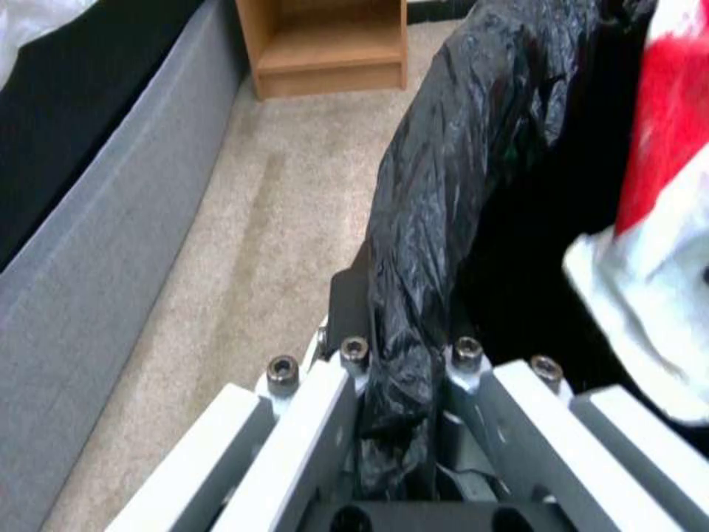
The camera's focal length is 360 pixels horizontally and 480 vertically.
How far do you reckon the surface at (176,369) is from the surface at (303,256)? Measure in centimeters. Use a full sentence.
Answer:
Taking depth into account, the surface at (176,369) and the surface at (303,256) are 24.5cm apart.
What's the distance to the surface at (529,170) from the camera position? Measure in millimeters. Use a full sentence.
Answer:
The range from the camera to the surface at (529,170) is 140mm.
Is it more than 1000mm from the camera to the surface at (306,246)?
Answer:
Nope
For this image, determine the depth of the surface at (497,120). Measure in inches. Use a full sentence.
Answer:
Relative to the camera, the surface at (497,120) sits at a depth of 4.5in.
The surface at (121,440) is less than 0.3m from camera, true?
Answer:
Nope
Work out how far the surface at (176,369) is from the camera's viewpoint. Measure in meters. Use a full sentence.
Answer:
The distance from the camera to the surface at (176,369) is 0.552m.
